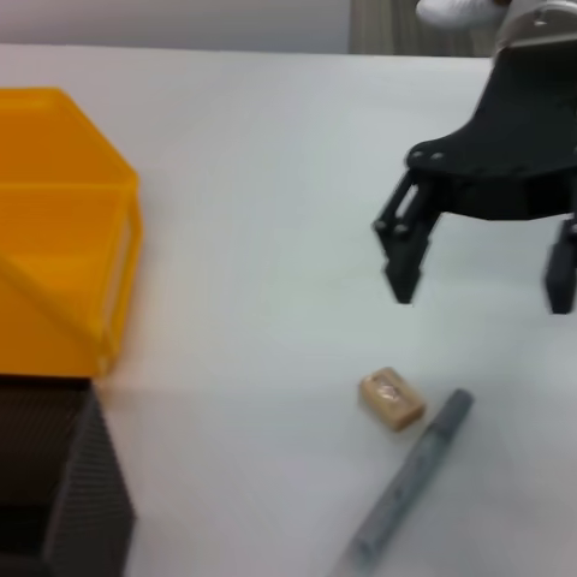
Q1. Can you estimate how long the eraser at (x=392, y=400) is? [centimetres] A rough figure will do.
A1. About 4 centimetres.

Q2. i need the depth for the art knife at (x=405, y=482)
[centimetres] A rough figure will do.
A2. It's roughly 36 centimetres from the lens.

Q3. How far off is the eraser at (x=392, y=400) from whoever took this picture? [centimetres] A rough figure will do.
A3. The camera is 40 centimetres from the eraser at (x=392, y=400).

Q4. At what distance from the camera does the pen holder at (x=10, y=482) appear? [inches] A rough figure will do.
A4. Its depth is about 14 inches.

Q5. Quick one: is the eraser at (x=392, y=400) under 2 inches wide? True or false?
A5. true

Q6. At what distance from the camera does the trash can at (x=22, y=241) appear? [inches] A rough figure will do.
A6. The depth is 19 inches.

